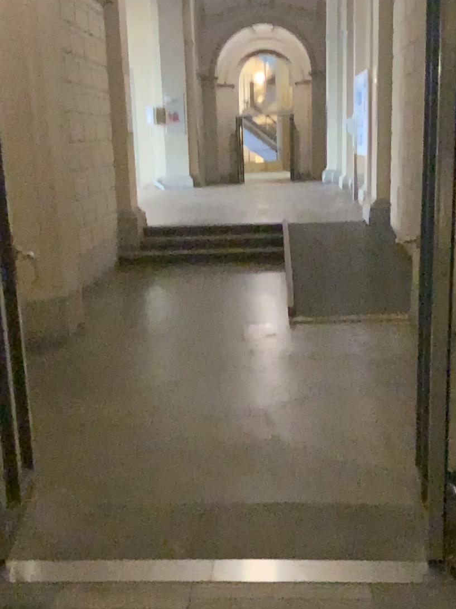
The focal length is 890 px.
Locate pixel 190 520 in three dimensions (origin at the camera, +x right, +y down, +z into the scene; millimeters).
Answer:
(-149, 846, 3434)

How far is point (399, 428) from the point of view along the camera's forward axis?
4.50 meters

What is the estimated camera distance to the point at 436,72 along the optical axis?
288cm

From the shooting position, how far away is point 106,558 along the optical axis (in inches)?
124

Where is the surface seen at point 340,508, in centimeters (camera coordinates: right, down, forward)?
(45, 82, 352)

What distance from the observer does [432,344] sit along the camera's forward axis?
328cm

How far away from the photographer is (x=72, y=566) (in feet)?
10.1

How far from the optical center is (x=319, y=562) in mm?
3056

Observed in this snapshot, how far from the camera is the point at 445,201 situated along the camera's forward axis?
10.1 ft

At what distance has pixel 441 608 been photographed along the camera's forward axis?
8.99 ft

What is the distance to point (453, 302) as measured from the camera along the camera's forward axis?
2950mm
